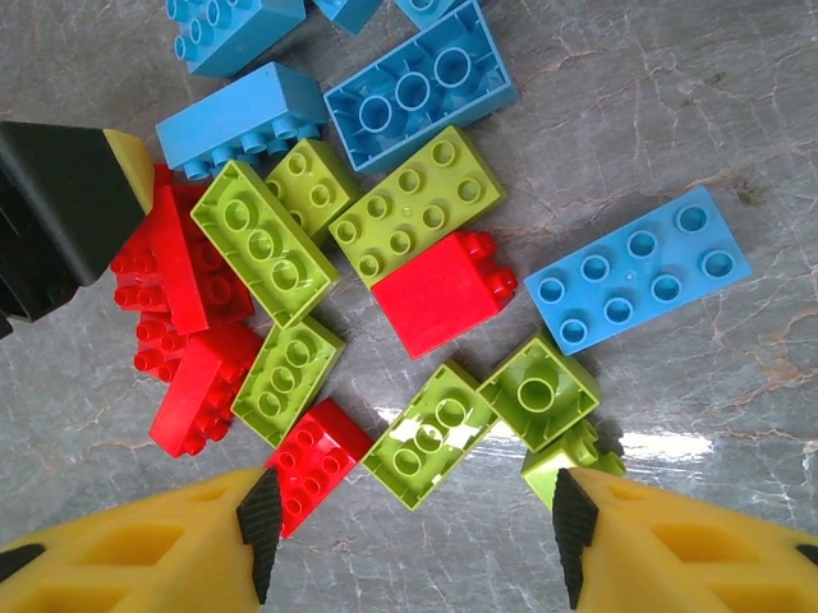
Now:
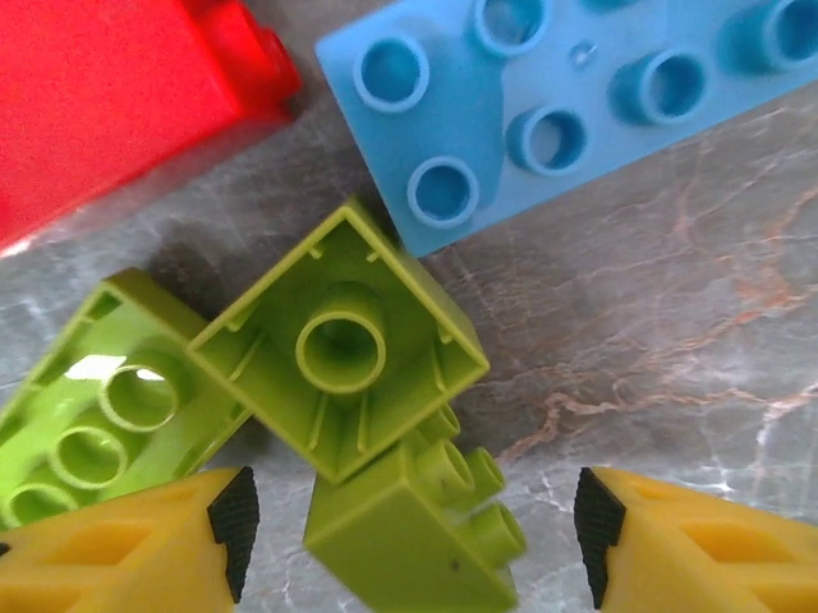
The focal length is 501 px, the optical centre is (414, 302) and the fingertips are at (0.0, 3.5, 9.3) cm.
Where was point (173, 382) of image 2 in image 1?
[465, 406]
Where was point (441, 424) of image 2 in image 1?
[583, 431]
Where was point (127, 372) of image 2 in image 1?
[446, 402]
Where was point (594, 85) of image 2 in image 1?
[634, 288]
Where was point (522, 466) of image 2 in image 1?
[641, 468]
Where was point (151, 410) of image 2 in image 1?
[454, 419]
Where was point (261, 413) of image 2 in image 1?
[504, 420]
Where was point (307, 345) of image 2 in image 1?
[522, 391]
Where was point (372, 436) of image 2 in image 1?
[550, 432]
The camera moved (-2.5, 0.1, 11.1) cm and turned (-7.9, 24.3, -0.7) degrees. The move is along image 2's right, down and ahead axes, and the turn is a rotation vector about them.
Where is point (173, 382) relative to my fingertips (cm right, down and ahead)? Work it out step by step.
Same point in image 1: (465, 406)
Lens distortion: small
Corrected for the turn = (465, 406) rotated by (7.9, -24.3, 0.7) degrees = (246, 337)
Disparity in x = 246 - 173 = 73 px
Pixels from centre = 246 - 414 = -168 px
Depth = (focal length × move right - pixels from centre × move ahead) / disparity = (501 × (-2.5) - (-168) × 11.1) / 73 = (-1252.5 - (-1864.8)) / 73 = 612.3 / 73 = 8.4 cm
Right of the camera = (x - centre x) × depth / focal length = (173 - 414) × 8.4 / 501 = -4.0 cm
Down from the camera = (y - centre y) × depth / focal length = (382 - 302) × 8.4 / 501 = 1.3 cm
Offset = (right, down, depth) - fingertips = (-4.0, 1.3, 8.4) - (0.0, 3.5, 9.3) = (-4.0, -2.2, -0.9) cm
If I closed now, would that point be between the fingertips? no
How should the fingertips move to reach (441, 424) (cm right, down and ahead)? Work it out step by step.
Same point in image 1: (583, 431)
Lens distortion: small
Corrected for the turn = (583, 431) rotated by (7.9, -24.3, 0.7) degrees = (362, 355)
Disparity in x = 362 - 441 = -79 px
Pixels from centre = 362 - 414 = -52 px
Depth = (focal length × move right - pixels from centre × move ahead) / disparity = (501 × (-2.5) - (-52) × 11.1) / (-79) = (-1252.5 - (-577.2)) / (-79) = -675.3 / (-79) = 8.5 cm
Right of the camera = (x - centre x) × depth / focal length = (441 - 414) × 8.5 / 501 = 0.5 cm
Down from the camera = (y - centre y) × depth / focal length = (424 - 302) × 8.5 / 501 = 2.1 cm
Offset = (right, down, depth) - fingertips = (0.5, 2.1, 8.5) - (0.0, 3.5, 9.3) = (0.5, -1.4, -0.8) cm
If I closed now, would that point be between the fingertips? maybe
